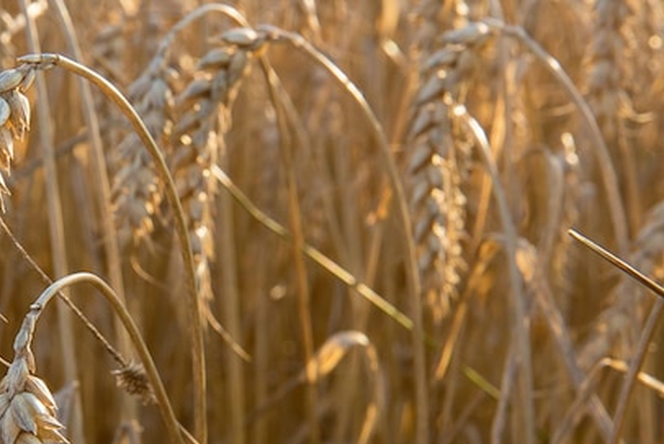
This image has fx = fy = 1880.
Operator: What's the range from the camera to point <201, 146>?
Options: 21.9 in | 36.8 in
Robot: 21.9 in
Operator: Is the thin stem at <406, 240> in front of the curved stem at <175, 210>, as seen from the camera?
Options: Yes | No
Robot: No
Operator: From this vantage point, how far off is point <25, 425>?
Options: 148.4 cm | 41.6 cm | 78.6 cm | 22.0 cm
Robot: 41.6 cm
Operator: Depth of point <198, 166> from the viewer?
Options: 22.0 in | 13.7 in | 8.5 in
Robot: 22.0 in
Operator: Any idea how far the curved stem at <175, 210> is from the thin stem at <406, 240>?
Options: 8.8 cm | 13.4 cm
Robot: 13.4 cm
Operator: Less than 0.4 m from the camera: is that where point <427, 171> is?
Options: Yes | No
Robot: No
